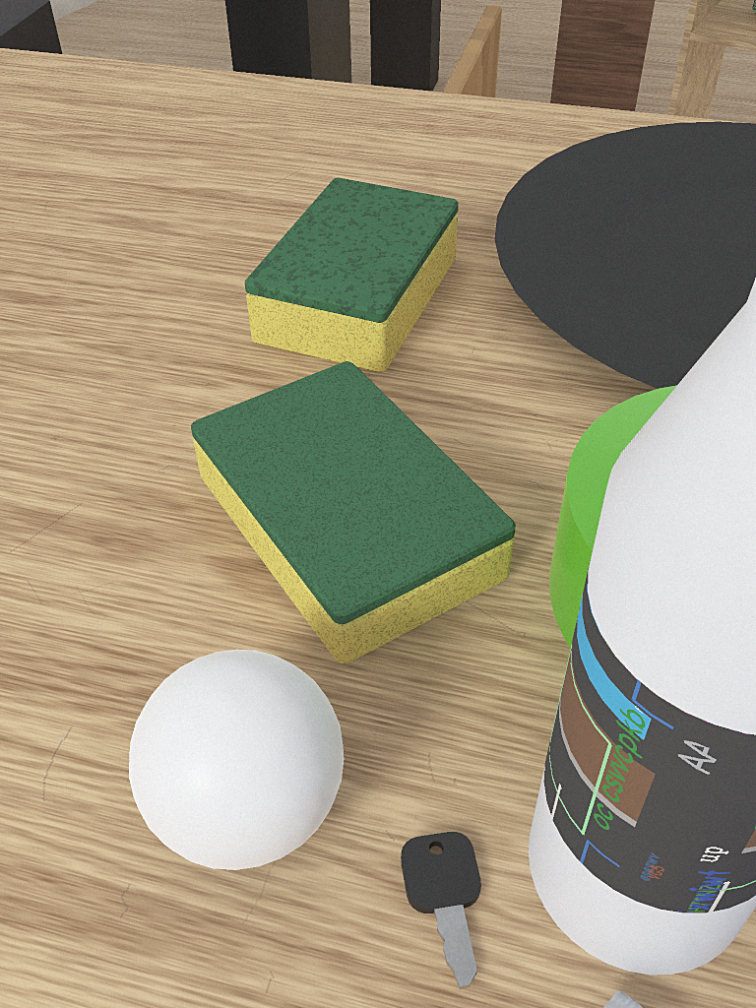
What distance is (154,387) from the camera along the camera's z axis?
416 mm

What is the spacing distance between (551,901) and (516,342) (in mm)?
253

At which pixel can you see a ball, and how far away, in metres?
[235, 759], 0.234 metres

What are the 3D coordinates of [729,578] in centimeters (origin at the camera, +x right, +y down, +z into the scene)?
(5.4, 1.1, 14.9)

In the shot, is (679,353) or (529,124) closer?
(679,353)

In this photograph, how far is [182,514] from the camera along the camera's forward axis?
36.4 cm

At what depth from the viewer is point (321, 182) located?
540 mm

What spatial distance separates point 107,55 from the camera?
3.063 m

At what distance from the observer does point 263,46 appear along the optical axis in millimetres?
2007

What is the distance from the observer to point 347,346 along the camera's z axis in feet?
1.363

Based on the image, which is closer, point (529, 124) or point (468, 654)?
point (468, 654)

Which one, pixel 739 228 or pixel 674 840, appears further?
pixel 739 228

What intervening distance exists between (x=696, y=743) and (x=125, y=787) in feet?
0.582

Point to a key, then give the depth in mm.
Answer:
(445, 893), 260 mm

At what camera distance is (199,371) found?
423mm

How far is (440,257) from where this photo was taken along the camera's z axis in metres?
0.454

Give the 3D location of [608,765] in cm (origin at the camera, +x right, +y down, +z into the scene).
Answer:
(4.7, 5.3, 19.7)

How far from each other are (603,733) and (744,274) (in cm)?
33.9

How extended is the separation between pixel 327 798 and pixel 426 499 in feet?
0.375
